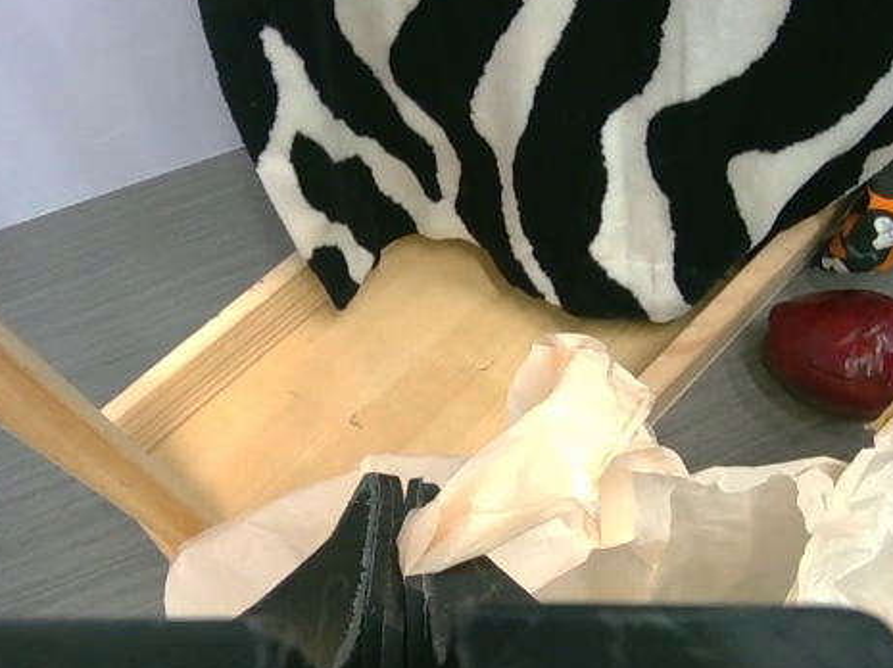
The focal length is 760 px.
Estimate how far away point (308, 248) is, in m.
0.43
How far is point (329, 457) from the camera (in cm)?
47.5
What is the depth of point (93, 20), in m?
0.49
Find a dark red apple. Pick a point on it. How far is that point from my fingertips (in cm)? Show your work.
Where the fingertips would meet: pixel (401, 497), depth ≈ 14.9 cm
Dark red apple: pixel (845, 348), depth ≈ 41.0 cm
Forward = object depth − fingertip depth = 41.0 − 14.9 = 26.1 cm
Right of the fingertips ≈ 23.8 cm
Down from the fingertips ≈ -4.9 cm
Straight-line distance = √(forward² + right² + down²) = √(26.1² + 23.8² + (-4.9)²) = 35.7 cm
